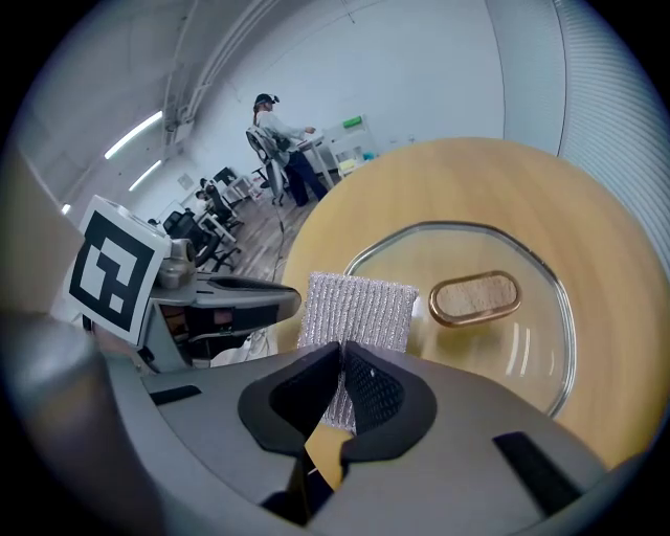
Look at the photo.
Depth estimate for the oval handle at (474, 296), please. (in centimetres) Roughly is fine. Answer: Roughly 9 cm
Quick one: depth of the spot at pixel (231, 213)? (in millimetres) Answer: Roughly 2926 mm
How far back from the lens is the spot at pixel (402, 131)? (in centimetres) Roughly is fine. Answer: Roughly 159 cm
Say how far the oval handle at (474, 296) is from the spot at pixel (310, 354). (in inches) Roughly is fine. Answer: Roughly 5 in
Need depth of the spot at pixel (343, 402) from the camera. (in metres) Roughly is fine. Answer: Roughly 0.10 m
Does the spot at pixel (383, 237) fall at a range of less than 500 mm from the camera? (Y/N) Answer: Y
